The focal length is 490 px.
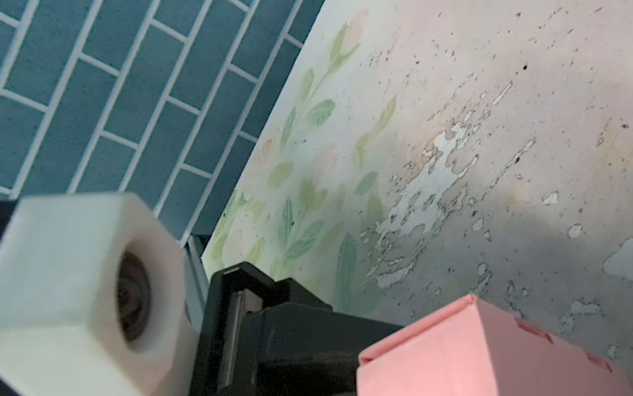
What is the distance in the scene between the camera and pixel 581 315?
0.184m

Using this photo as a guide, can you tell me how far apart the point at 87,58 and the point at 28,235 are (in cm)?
55.3

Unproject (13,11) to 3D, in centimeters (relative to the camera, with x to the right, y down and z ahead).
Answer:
(-26.5, -15.9, 59.3)

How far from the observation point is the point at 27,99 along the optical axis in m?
0.618

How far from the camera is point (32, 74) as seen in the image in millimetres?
613

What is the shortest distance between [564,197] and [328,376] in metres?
0.136

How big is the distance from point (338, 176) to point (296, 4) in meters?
0.309

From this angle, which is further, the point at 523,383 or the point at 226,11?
the point at 226,11

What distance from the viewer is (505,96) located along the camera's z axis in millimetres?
275

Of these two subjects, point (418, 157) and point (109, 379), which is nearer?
point (109, 379)

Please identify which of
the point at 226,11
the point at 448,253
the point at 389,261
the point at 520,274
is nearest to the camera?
the point at 520,274

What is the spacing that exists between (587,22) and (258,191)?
15.32 inches

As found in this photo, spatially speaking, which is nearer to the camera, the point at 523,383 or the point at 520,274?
the point at 523,383

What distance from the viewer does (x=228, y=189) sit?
704 millimetres

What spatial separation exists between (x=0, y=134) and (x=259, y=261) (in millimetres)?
300

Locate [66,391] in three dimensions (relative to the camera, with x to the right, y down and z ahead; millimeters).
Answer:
(-45, 35, 109)

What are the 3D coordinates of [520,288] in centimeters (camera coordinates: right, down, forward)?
(9.7, 4.1, 21.8)

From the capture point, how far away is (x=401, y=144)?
35.4cm

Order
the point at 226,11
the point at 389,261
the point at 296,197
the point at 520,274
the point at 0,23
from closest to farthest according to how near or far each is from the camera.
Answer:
the point at 520,274 → the point at 389,261 → the point at 296,197 → the point at 0,23 → the point at 226,11

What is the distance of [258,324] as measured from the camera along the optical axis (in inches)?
6.67

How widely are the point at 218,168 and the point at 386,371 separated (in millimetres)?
587

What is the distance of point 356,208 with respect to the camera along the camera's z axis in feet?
1.241

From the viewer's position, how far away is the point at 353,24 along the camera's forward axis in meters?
0.503
